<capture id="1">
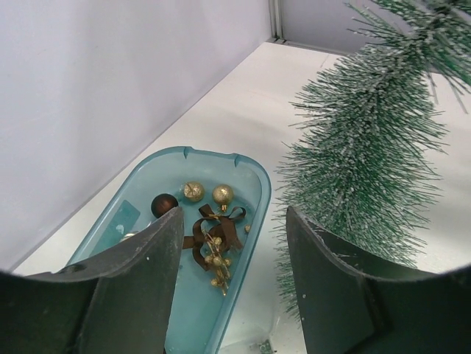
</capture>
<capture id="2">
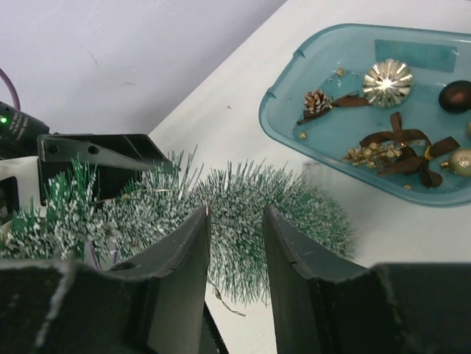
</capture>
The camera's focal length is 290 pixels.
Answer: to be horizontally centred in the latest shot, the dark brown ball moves left.
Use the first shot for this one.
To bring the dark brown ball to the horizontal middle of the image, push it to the right.
